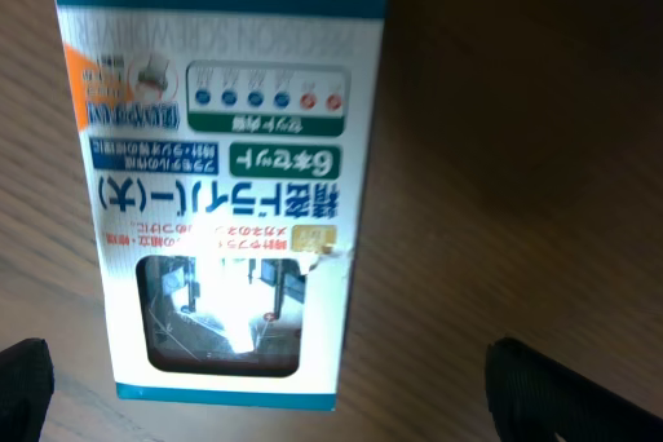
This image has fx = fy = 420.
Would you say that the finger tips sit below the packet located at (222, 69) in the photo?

Yes

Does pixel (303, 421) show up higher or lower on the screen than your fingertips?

Lower

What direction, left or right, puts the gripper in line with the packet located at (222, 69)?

Left

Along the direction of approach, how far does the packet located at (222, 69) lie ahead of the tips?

3.3cm

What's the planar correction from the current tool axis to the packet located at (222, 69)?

Left 1.3cm, up 5.8cm

